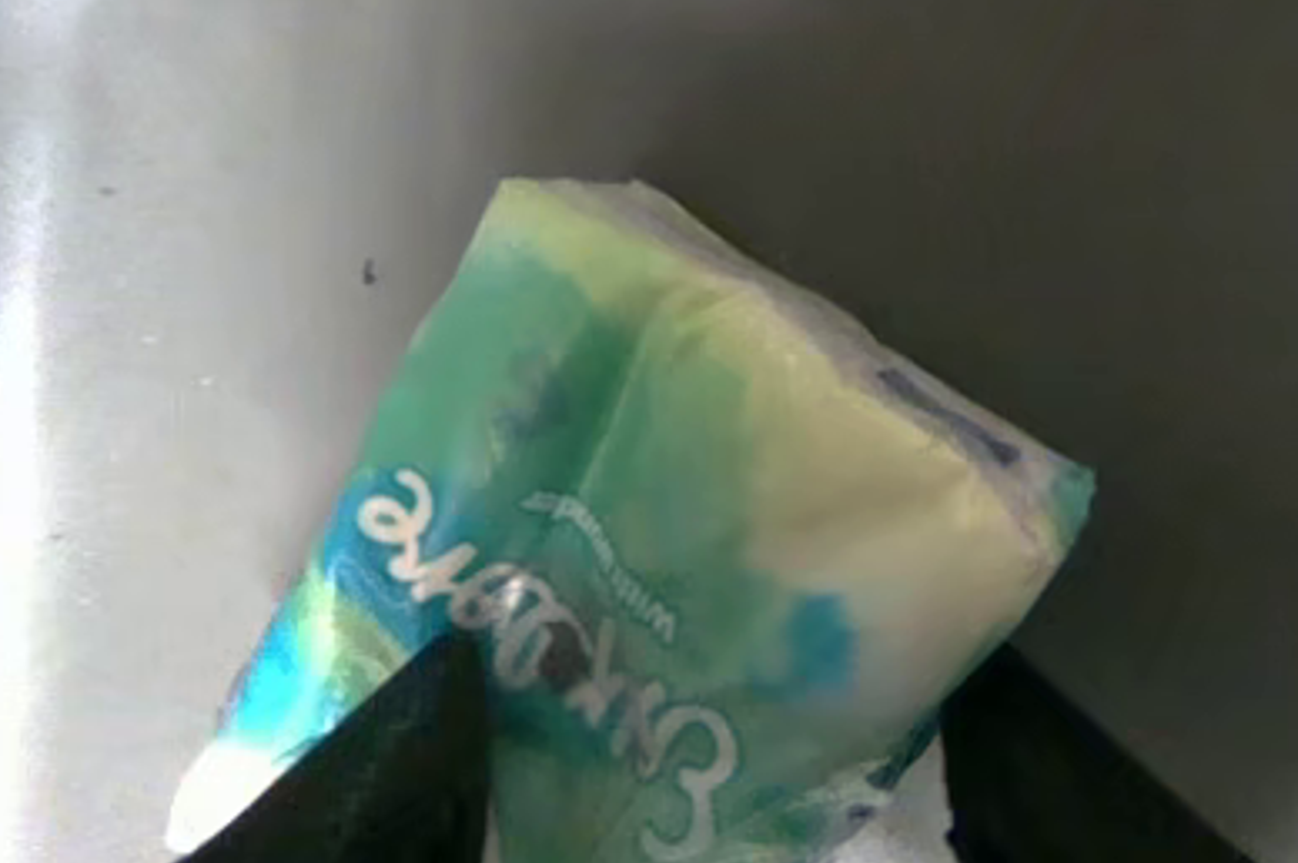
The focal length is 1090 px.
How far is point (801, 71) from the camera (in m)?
0.100
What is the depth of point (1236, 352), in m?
0.091
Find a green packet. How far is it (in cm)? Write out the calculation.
Pixel: (700, 516)
Edges: (350, 481), (891, 789)
Size in the image = sqrt((891 - 350)^2 + (789 - 481)^2) = 623 px
True size: about 4.6 cm
Depth = focal length * true size / size in the image = 1090 * 4.6 / 623 = 8.0 cm
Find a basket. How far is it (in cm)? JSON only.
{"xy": [132, 112], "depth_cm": 11.7}
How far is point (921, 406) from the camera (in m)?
0.074
